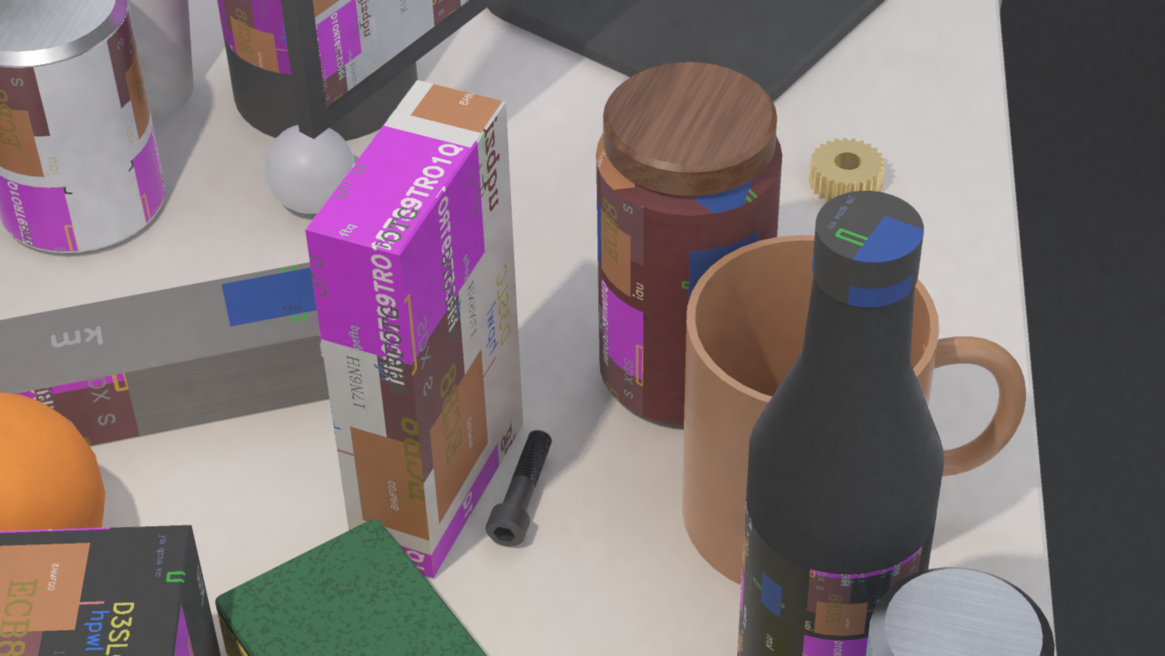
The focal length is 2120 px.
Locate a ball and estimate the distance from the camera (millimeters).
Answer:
(306, 168), 918 millimeters

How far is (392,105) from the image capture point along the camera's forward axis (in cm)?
98.6

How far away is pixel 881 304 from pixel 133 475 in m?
0.365

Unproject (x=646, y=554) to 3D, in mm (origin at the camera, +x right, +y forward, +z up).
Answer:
(24, 802, -86)

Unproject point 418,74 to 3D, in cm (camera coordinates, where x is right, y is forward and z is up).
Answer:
(-7.9, 101.7, 12.2)

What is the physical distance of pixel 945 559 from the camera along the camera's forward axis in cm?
79.8

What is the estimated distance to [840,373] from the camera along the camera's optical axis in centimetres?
60.8

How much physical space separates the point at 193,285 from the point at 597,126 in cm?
22.3

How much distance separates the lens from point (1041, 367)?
2.070 m

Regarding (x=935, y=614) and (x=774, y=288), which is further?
(x=774, y=288)

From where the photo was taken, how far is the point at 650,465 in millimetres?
835

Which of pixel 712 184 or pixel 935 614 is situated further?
pixel 712 184

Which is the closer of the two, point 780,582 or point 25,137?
point 780,582

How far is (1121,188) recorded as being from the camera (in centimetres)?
225.9

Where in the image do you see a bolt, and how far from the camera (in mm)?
(519, 493), 809 mm

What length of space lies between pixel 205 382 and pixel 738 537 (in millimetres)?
224

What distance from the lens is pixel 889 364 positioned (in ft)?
1.990

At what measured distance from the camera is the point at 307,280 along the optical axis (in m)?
0.859

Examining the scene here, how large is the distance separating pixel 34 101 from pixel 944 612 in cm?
45.0
